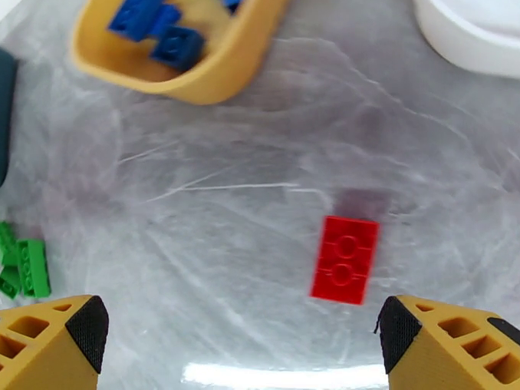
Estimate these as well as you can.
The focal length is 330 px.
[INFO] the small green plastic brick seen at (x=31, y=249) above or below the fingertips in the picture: Above
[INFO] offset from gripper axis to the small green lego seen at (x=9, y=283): Left by 0.282 m, down by 0.183 m
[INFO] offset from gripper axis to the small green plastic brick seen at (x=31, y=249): Left by 0.218 m, down by 0.123 m
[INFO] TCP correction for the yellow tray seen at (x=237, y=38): Left by 0.004 m, up by 0.065 m
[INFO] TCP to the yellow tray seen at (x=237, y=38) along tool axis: 0.123 m
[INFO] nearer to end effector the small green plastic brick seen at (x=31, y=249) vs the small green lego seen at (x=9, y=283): The small green plastic brick
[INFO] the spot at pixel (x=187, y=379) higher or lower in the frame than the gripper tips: Lower
